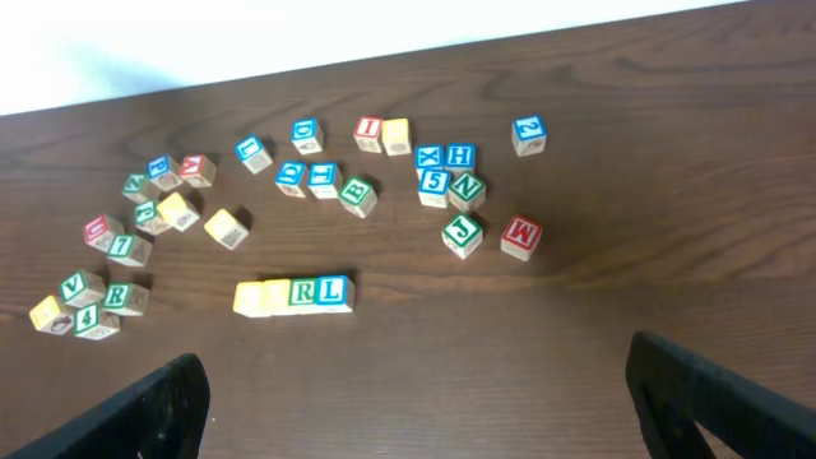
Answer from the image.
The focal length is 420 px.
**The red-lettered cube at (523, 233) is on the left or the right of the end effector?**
Easy: right.

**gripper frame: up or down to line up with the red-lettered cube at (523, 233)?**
In the tool frame, the vertical direction toward the red-lettered cube at (523, 233) is down.

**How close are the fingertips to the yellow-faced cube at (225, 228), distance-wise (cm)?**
About 43 centimeters from the yellow-faced cube at (225, 228).

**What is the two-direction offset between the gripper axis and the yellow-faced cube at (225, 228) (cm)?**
Move the gripper 21 centimeters left and 13 centimeters down.

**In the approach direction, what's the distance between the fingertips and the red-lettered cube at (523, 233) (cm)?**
Around 29 centimeters to go.

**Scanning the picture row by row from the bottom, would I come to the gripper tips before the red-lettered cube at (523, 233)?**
Yes.

